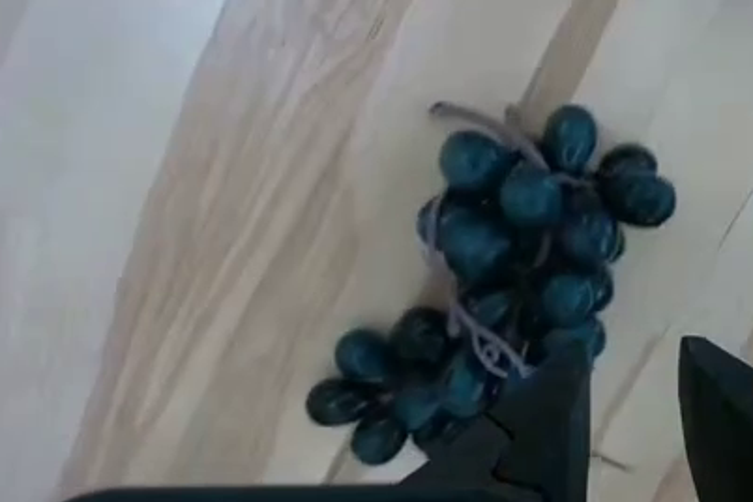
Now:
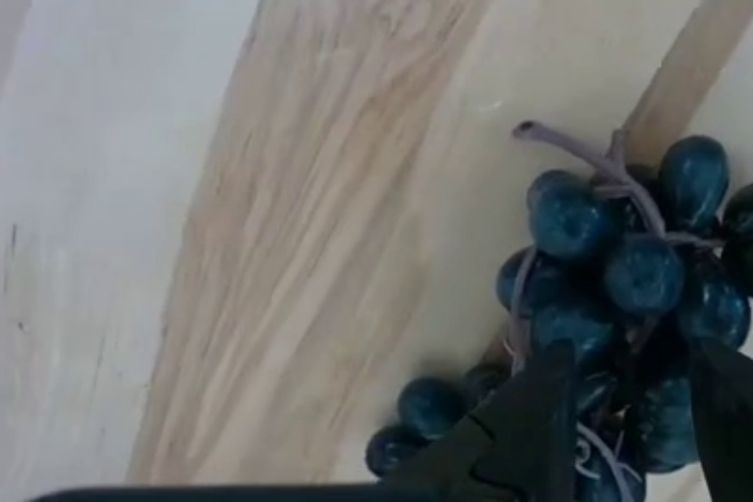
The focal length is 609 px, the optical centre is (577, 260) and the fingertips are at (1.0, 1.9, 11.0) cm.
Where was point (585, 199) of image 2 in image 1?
[483, 143]
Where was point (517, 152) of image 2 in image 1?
[432, 127]
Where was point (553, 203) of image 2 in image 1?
[459, 147]
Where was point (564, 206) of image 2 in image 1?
[467, 147]
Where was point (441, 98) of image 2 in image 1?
[369, 88]
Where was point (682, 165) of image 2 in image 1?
[560, 126]
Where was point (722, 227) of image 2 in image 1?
[595, 173]
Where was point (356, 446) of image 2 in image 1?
[299, 397]
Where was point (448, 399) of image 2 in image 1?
[381, 342]
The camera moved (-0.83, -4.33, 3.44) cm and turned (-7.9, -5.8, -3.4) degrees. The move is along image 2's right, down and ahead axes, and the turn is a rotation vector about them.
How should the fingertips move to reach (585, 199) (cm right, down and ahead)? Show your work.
Match in image 1: (483, 143)
Lens distortion: small
With the camera's turn undone = (483, 143) rotated by (7.9, 5.8, 3.4) degrees = (553, 51)
Parallax in y = 51 - 199 = -148 px
Pixels from centre = 51 - 260 = -209 px
Depth = (focal length * move down - pixels from centre * move ahead) / parallax = (609 * (-4.33) - (-209) * 3.44) / (-148) = (-2636.97 - (-718.96)) / (-148) = -1918.01 / (-148) = 13.0 cm
Right of the camera = (x - centre x) * depth / focal length = (585 - 577) * 13.0 / 609 = 0.2 cm
Down from the camera = (y - centre y) * depth / focal length = (199 - 260) * 13.0 / 609 = -1.3 cm
Offset = (right, down, depth) - fingertips = (0.2, -1.3, 13.0) - (1.0, 1.9, 11.0) = (-0.8, -3.2, 2.0) cm
Is that point where the fingertips would close? no
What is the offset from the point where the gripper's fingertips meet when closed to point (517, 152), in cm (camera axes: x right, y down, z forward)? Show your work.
Match in image 1: (432, 127)
Lens distortion: small
With the camera's turn undone = (432, 127) rotated by (7.9, 5.8, 3.4) degrees = (502, 32)
Parallax in y = 32 - 152 = -120 px
Pixels from centre = 32 - 260 = -228 px
Depth = (focal length * move down - pixels from centre * move ahead) / parallax = (609 * (-4.33) - (-228) * 3.44) / (-120) = (-2636.97 - (-784.32)) / (-120) = -1852.65 / (-120) = 15.4 cm
Right of the camera = (x - centre x) * depth / focal length = (517 - 577) * 15.4 / 609 = -1.5 cm
Down from the camera = (y - centre y) * depth / focal length = (152 - 260) * 15.4 / 609 = -2.7 cm
Offset = (right, down, depth) - fingertips = (-1.5, -2.7, 15.4) - (1.0, 1.9, 11.0) = (-2.5, -4.6, 4.4) cm
Is that point where the fingertips would close? no
